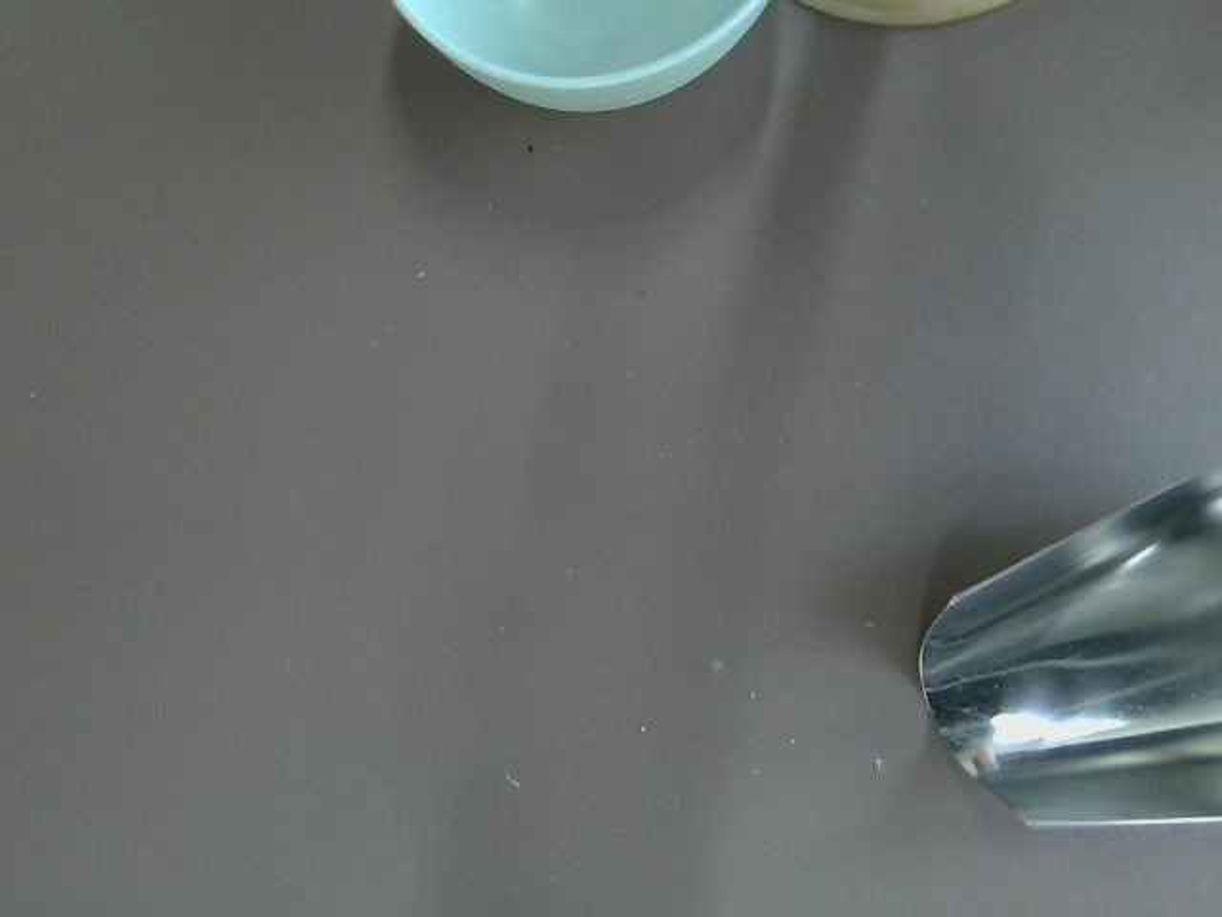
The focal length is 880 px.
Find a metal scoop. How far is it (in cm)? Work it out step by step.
Location: (1072, 673)
Endpoints: (1071, 537), (1071, 824)
Span in pixels = 824 - 537 = 287 px
True span ≈ 8.6 cm
Depth = focal length · true span / span in pixels = 880 · 8.6 / 287 = 26.4 cm
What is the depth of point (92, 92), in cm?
33.2
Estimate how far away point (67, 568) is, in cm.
31.9
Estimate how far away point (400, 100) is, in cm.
31.7
